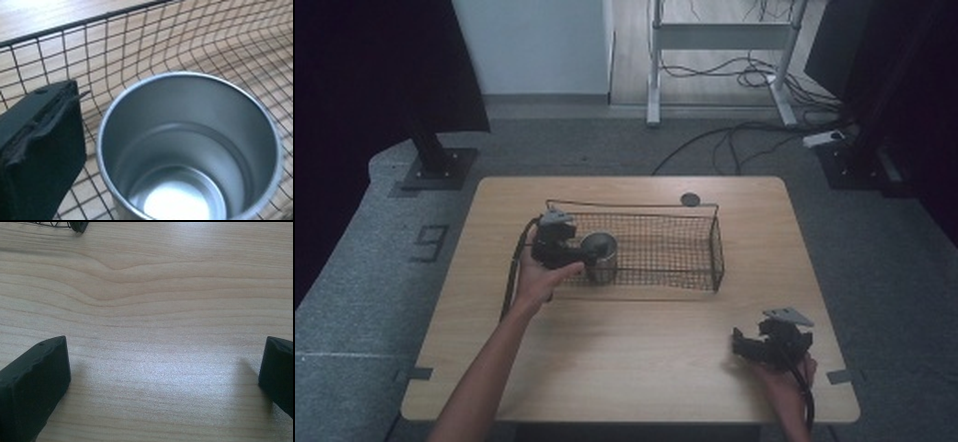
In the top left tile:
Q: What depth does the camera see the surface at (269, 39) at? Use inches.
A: 12.3 inches
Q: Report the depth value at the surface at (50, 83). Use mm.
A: 272 millimeters
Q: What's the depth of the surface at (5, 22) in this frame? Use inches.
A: 12.0 inches
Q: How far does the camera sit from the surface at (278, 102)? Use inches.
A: 10.4 inches
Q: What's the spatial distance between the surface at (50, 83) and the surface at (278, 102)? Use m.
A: 0.181 meters
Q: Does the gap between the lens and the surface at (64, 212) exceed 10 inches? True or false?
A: false
